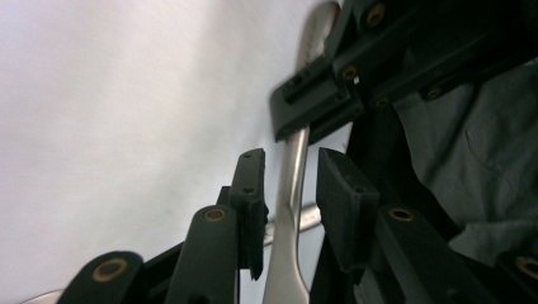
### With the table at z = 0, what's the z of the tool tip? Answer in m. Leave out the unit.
0.045

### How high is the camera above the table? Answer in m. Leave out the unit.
0.153

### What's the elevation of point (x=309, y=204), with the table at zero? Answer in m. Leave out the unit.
0.000

